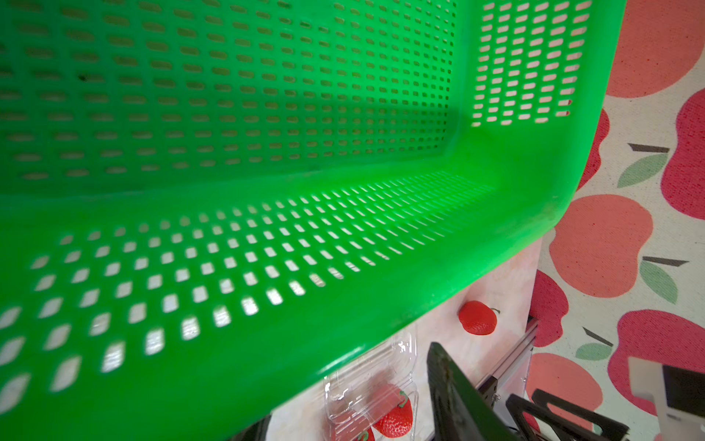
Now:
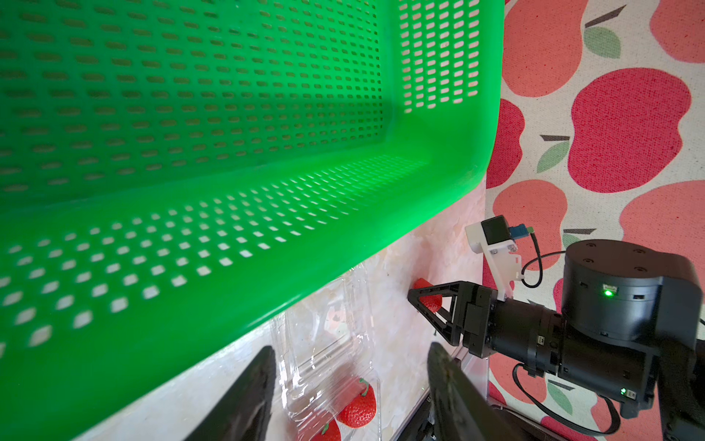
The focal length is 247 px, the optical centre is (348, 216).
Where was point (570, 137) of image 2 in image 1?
[669, 149]
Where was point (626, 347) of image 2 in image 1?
moved
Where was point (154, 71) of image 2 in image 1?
[221, 61]
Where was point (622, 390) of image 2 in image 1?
moved
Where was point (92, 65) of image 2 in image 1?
[163, 54]
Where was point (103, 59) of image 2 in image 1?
[173, 48]
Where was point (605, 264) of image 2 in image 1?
moved
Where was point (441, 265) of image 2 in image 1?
[488, 280]
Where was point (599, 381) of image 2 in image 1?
moved
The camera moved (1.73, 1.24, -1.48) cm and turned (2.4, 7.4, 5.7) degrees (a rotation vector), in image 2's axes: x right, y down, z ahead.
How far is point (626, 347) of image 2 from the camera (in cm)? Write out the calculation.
Same point in image 1: it moved, so can't triangulate
Depth by eye ≈ 17.4 cm
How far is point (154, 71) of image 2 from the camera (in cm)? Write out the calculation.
Same point in image 1: (221, 61)
Lens distortion: small, but non-square pixels can throw off triangulation
Depth by eye ≈ 12.7 cm
